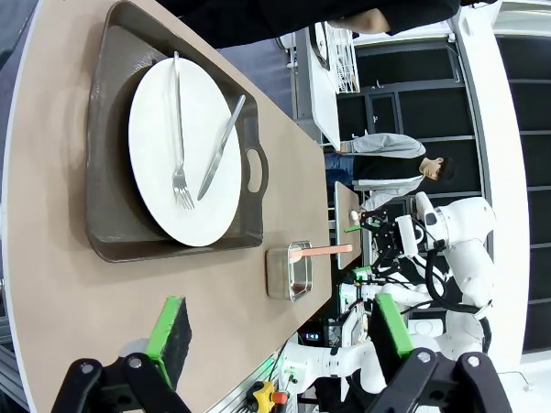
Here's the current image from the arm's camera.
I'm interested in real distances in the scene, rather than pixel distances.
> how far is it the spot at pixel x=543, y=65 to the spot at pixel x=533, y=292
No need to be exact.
Going straight from the spot at pixel x=543, y=65 to the spot at pixel x=533, y=292 covers 291 cm.
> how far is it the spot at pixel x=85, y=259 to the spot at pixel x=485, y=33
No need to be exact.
Going straight from the spot at pixel x=85, y=259 to the spot at pixel x=485, y=33 covers 484 cm.
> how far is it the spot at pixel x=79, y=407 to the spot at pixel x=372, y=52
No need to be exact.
Going straight from the spot at pixel x=79, y=407 to the spot at pixel x=372, y=52 covers 494 cm.
